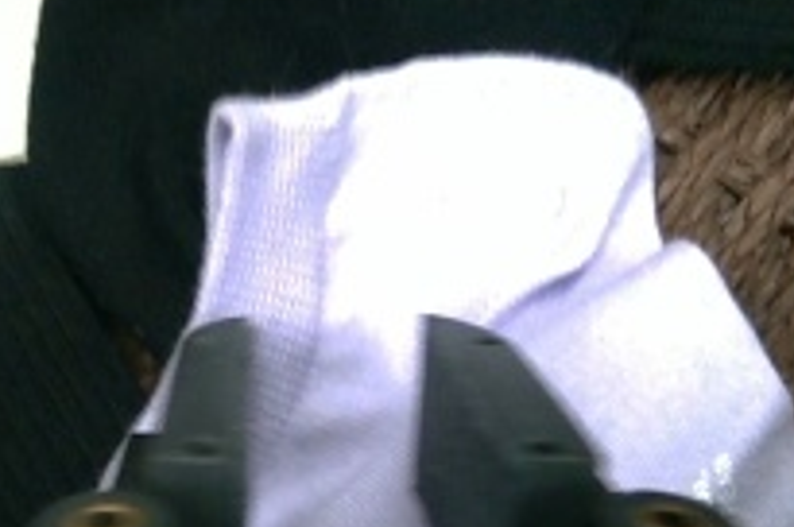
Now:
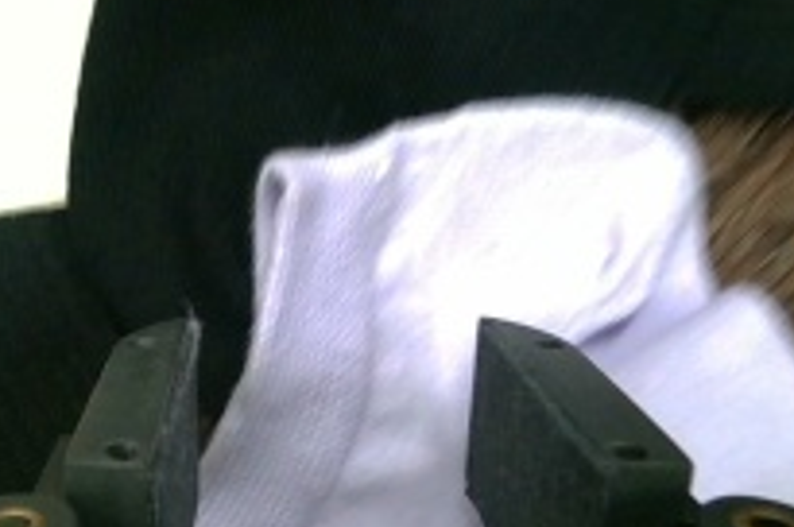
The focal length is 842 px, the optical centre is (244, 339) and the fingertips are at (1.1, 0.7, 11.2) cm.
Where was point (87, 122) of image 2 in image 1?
[44, 75]
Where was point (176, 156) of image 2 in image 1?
[133, 110]
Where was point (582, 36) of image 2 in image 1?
out of view
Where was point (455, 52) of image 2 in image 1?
[406, 6]
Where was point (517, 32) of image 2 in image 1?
out of view
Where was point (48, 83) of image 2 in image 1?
[8, 38]
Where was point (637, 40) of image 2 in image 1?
out of view
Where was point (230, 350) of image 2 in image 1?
[180, 293]
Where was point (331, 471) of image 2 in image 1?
[280, 416]
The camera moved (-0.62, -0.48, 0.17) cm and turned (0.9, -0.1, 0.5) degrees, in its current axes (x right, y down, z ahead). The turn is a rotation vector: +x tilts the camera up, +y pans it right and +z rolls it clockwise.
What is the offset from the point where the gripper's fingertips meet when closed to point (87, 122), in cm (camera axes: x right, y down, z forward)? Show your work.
Match in image 1: (44, 75)
Lens distortion: small
With the camera's turn undone = (44, 75) rotated by (-0.9, 0.1, -0.5) degrees = (44, 91)
Parallax in x = 44 − 87 = -43 px
Pixels from centre = 44 − 244 = -200 px
Depth = (focal length × move right − pixels from centre × move ahead) / parallax = (842 × (-0.62) − (-200) × 0.17) / (-43) = (-522.04 − (-34)) / (-43) = -488.04 / (-43) = 11.3 cm
Right of the camera = (x − centre x) × depth / focal length = (87 − 244) × 11.3 / 842 = -2.1 cm
Down from the camera = (y − centre y) × depth / focal length = (122 − 339) × 11.3 / 842 = -2.9 cm
From the fingertips = (right, down, depth) − fingertips = (-2.1, -2.9, 11.3) − (1.1, 0.7, 11.2) = (-3.2, -3.6, 0.1) cm
Between the fingers? no
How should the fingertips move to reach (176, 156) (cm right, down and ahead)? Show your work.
Match in image 1: (133, 110)
Lens distortion: small
With the camera's turn undone = (133, 110) rotated by (-0.9, 0.1, -0.5) degrees = (133, 125)
Parallax in x = 133 − 176 = -43 px
Pixels from centre = 133 − 244 = -111 px
Depth = (focal length × move right − pixels from centre × move ahead) / parallax = (842 × (-0.62) − (-111) × 0.17) / (-43) = (-522.04 − (-18.87)) / (-43) = -503.17 / (-43) = 11.7 cm
Right of the camera = (x − centre x) × depth / focal length = (176 − 244) × 11.7 / 842 = -0.9 cm
Down from the camera = (y − centre y) × depth / focal length = (156 − 339) × 11.7 / 842 = -2.5 cm
From the fingertips = (right, down, depth) − fingertips = (-0.9, -2.5, 11.7) − (1.1, 0.7, 11.2) = (-2.0, -3.2, 0.5) cm
Between the fingers? no
